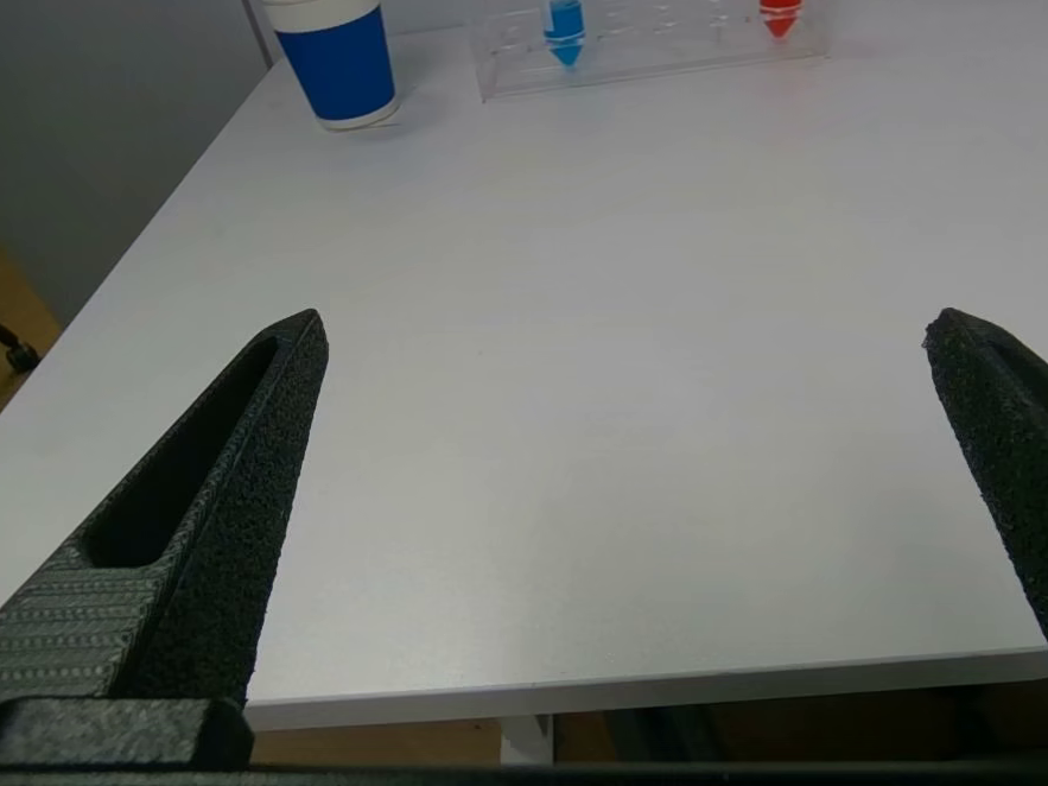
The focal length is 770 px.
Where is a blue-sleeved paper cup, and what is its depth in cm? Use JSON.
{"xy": [321, 0], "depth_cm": 47.2}
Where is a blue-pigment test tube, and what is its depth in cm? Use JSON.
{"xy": [563, 24], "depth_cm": 53.4}
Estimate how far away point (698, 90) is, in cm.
49.0
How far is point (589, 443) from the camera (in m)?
0.280
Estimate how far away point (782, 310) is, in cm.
31.9
